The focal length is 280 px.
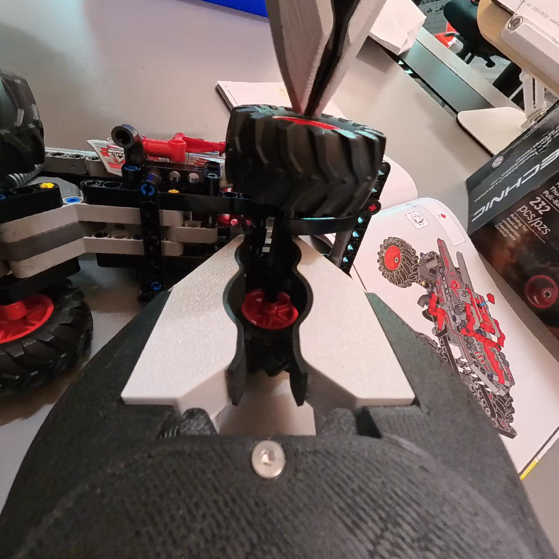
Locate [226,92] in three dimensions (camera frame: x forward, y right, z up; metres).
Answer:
(0.265, -0.053, 0.186)

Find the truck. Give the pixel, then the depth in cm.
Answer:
(113, 216), 11.6 cm

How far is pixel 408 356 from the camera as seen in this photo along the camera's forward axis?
0.076 metres

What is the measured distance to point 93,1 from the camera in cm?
29.3

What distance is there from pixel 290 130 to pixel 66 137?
0.217 m

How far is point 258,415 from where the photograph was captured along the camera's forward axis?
15.3 cm

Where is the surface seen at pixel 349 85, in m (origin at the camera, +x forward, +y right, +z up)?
(0.351, 0.088, 0.252)

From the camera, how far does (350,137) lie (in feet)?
0.264

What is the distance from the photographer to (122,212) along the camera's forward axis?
0.116m

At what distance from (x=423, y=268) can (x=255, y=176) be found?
18.0cm

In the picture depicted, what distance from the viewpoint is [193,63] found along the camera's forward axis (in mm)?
288

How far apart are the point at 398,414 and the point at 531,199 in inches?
9.52

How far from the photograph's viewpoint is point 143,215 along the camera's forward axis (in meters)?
0.112

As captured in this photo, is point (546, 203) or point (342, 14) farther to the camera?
point (546, 203)

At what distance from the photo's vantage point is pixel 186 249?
141 millimetres

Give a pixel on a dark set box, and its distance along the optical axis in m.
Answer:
(532,216), 0.220 m

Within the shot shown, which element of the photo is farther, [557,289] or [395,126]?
[395,126]

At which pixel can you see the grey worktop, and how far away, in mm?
[113,52], 261 mm

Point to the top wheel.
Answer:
(303, 158)

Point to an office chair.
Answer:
[471,5]

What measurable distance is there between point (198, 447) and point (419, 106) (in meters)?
0.461

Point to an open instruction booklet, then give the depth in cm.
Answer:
(441, 289), 22.1 cm

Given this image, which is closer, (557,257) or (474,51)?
(557,257)
